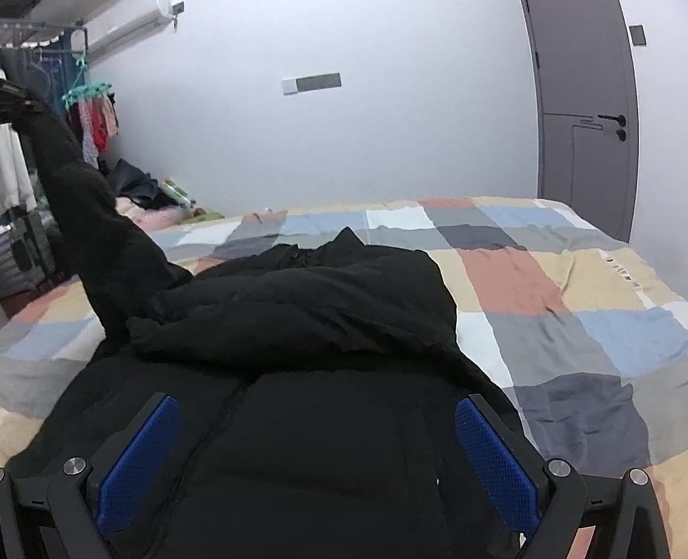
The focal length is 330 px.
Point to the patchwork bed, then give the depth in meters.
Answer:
[586,318], 0.441 meters

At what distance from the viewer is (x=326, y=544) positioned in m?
0.17

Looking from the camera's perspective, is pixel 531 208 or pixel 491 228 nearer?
pixel 491 228

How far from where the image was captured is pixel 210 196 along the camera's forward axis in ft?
6.62

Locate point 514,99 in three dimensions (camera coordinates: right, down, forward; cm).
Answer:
(107.4, -111.9, 164.1)

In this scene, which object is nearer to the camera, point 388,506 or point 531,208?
point 388,506

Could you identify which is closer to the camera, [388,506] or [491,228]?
[388,506]

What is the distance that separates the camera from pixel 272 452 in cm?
25.3

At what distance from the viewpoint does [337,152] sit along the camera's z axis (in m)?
1.89

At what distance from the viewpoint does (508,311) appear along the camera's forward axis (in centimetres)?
48.9

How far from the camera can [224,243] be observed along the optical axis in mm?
917

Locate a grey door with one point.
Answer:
(581, 86)

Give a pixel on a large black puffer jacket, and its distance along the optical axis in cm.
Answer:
(328,426), 28.4 cm

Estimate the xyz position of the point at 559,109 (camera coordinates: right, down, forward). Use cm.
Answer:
(124.6, -97.6, 141.2)

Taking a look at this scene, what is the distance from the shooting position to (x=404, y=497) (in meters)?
0.21

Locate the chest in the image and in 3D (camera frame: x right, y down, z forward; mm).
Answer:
(295,312), at (-55, 38, 374)

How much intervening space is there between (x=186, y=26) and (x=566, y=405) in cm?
246.5

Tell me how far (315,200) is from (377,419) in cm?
185.5

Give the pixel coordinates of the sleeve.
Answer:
(101, 231)

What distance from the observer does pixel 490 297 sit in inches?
20.90

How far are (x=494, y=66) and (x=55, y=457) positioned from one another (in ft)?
7.76

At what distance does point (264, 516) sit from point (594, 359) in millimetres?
444
